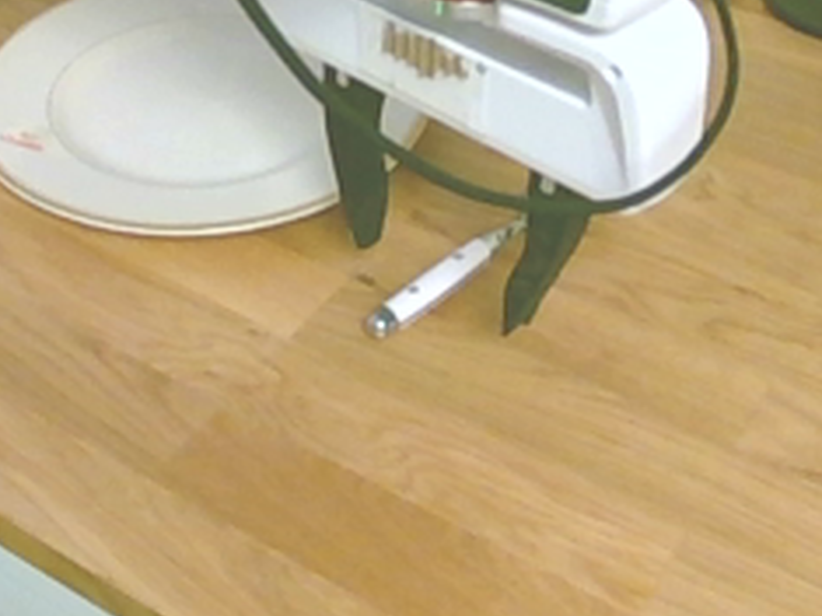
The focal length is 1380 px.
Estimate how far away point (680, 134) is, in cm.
49.0
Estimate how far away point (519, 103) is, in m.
0.516
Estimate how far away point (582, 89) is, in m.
0.492
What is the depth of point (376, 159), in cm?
61.3
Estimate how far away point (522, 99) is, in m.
0.514
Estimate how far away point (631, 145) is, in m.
0.482
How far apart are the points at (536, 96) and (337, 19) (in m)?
0.100
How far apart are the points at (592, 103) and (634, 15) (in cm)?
4.3
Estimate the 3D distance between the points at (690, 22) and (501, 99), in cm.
7.7
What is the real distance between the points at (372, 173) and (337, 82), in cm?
4.6
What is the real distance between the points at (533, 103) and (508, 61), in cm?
1.8
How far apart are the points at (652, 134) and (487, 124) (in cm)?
7.6
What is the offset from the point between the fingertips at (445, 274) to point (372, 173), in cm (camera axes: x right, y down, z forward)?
-3.3, -4.5, -0.6
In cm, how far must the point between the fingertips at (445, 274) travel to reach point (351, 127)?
8.0
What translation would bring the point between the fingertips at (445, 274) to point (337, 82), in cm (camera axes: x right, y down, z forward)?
-4.9, -8.4, -2.6
